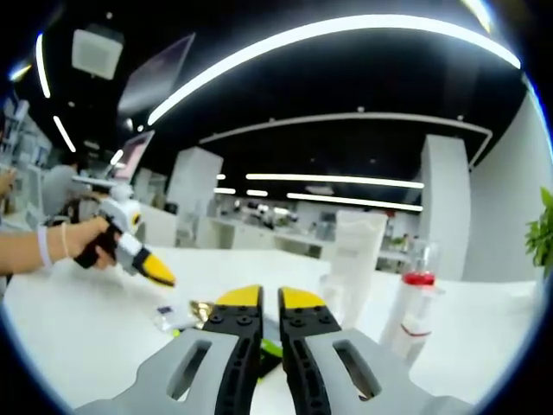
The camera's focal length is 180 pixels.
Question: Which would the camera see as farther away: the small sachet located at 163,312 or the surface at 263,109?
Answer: The surface at 263,109

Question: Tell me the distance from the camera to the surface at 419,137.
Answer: Around 2.24 m

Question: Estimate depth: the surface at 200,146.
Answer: Around 4.46 m

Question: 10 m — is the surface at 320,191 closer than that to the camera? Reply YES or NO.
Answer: YES

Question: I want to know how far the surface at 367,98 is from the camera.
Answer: Around 2.00 m

